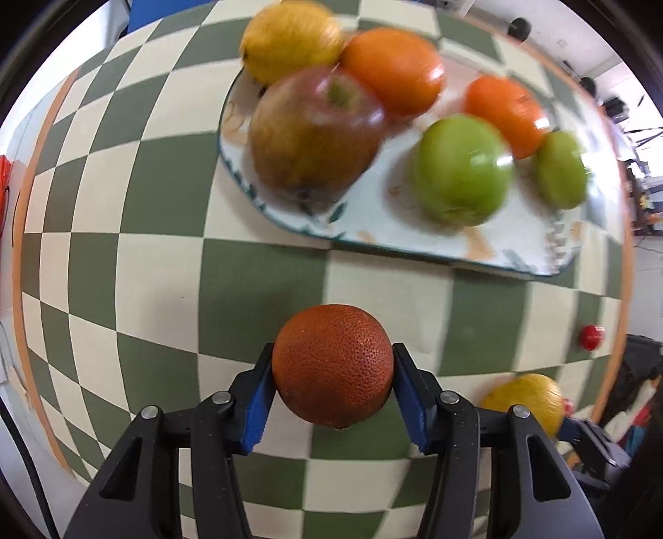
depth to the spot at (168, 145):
142 millimetres.
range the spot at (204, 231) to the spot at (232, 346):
77 millimetres.
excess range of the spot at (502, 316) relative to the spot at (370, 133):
67 millimetres.
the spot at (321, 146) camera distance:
93 millimetres.
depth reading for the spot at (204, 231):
148 millimetres.
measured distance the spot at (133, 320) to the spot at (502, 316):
281 millimetres.
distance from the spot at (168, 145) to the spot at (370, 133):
153 millimetres.
